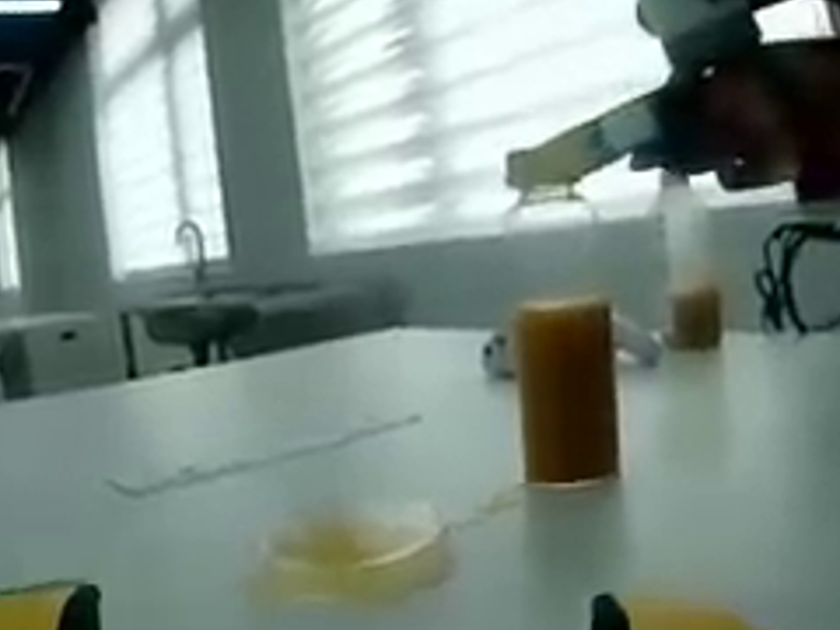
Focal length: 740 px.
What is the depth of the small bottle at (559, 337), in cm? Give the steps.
Physical size ≈ 6.6 cm
Endpoints: (511, 340), (613, 334)
Size in pixels = √((613 - 511)² + (340 - 334)²) = 102 px
Depth = focal length · physical size / size in pixels = 740 · 6.6 / 102 = 47.9 cm
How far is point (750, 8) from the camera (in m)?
0.364
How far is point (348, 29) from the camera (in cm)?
217.3
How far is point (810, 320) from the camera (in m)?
1.100
